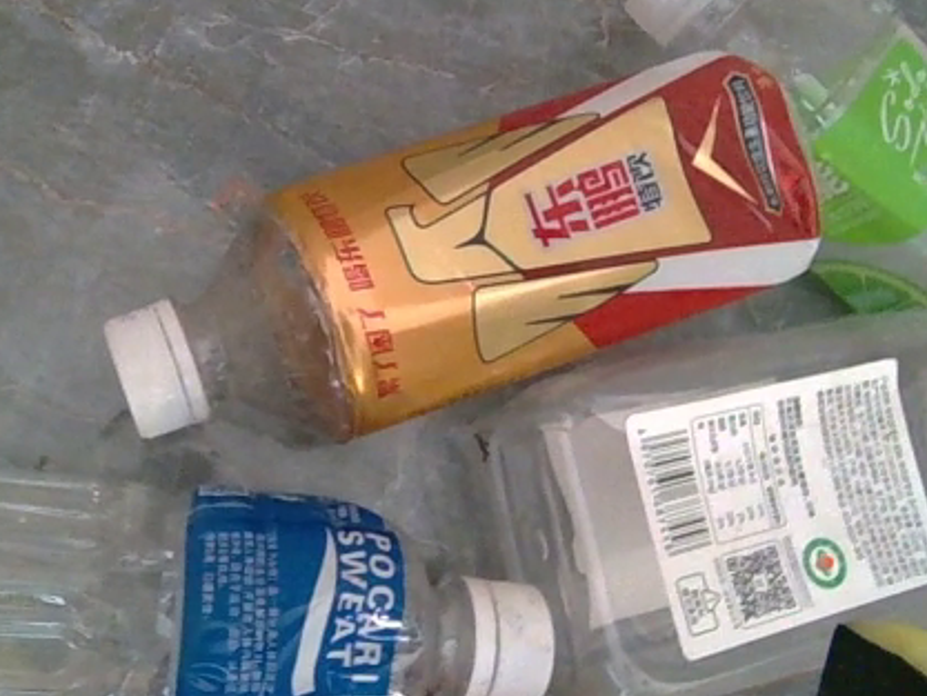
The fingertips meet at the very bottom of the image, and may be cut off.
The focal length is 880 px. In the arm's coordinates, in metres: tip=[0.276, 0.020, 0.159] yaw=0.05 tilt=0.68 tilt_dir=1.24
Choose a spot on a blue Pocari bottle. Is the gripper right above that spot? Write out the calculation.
Blue Pocari bottle: pixel (214, 634)
Going straight down, the gripper lands at: (269, 588)
Offset right in the image ≈ -0.011 m
Offset up in the image ≈ -0.008 m
Image right, in the arm's axes = (cos(yaw), sin(yaw)) = (cos(0.05), sin(0.05)) = (0.999, 0.050)
Image up, in the arm's axes = (-sin(yaw), cos(yaw)) = (-0.050, 0.999)
Move = offset right * image right + offset up * image up = -0.011 * (0.999, 0.050) + (-0.008) * (-0.050, 0.999) = (-0.011, -0.009) m
New position = tip + move = (0.276, 0.020) + (-0.011, -0.009) = (0.265, 0.011) m
Distance to move = sqrt((-0.011)^2 + (-0.009)^2) = 0.014 m
Lined up (within 0.02 m)? 0.014 < 0.02, so yes
